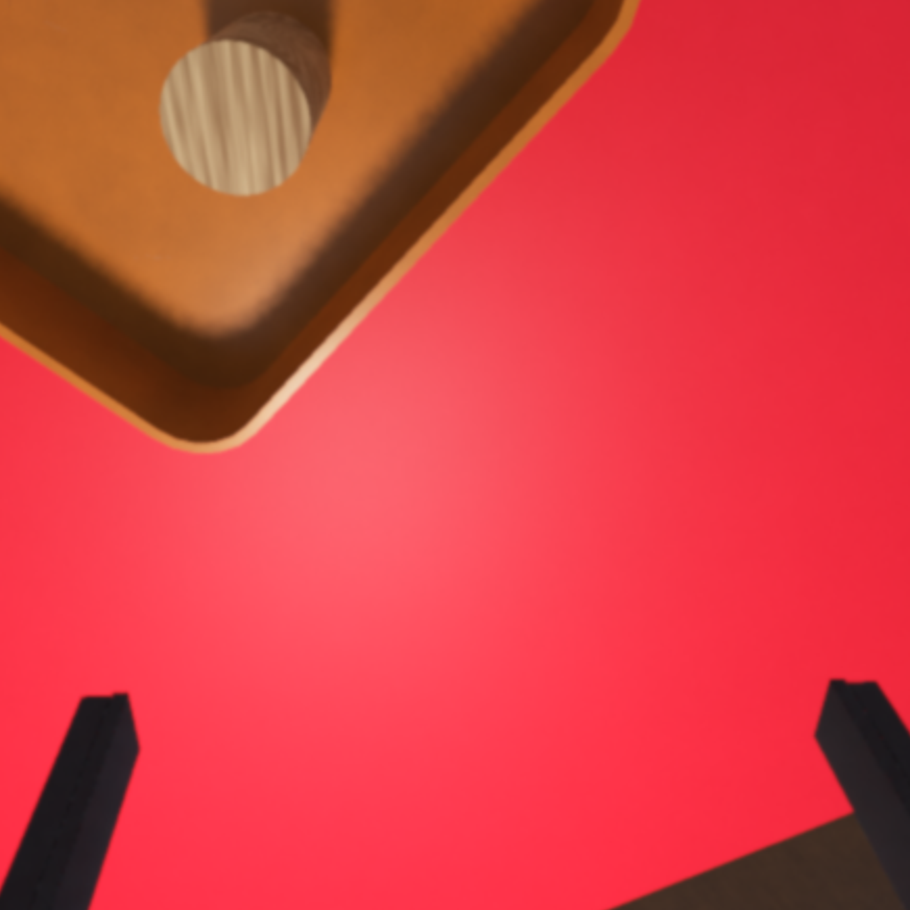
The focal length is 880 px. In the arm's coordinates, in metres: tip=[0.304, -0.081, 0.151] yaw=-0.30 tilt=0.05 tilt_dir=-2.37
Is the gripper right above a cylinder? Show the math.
Cylinder: at (247, 103)
Going straight down, the gripper lands at: (445, 224)
Error right in the image ≈ -0.059 m
Error up in the image ≈ 0.046 m
Image right, in the arm's axes = (cos(yaw), sin(yaw)) = (cos(-0.30), sin(-0.30)) = (0.955, -0.296)
Image up, in the arm's axes = (-sin(yaw), cos(yaw)) = (0.296, 0.955)
Move = error right · image right + error up · image up = -0.059 · (0.955, -0.296) + 0.046 · (0.296, 0.955) = (-0.043, 0.061) m
Target = tip + move = (0.304, -0.081) + (-0.043, 0.061) = (0.261, -0.020) m
Distance to move = √((-0.043)² + 0.061²) = 0.075 m
Lined up (within 0.02 m)? 0.075 ≥ 0.02, so no
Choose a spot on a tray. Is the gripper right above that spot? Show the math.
Tray: at (67, 178)
Going straight down, the gripper lands at: (445, 224)
Error right in the image ≈ -0.145 m
Error up in the image ≈ 0.003 m
Image right, in the arm's axes = (cos(yaw), sin(yaw)) = (cos(-0.30), sin(-0.30)) = (0.955, -0.296)
Image up, in the arm's axes = (-sin(yaw), cos(yaw)) = (0.296, 0.955)
Move = error right · image right + error up · image up = -0.145 · (0.955, -0.296) + 0.003 · (0.296, 0.955) = (-0.138, 0.046) m
Target = tip + move = (0.304, -0.081) + (-0.138, 0.046) = (0.166, -0.035) m
Distance to move = √((-0.138)² + 0.046²) = 0.145 m
Lined up (within 0.02 m)? 0.145 ≥ 0.02, so no
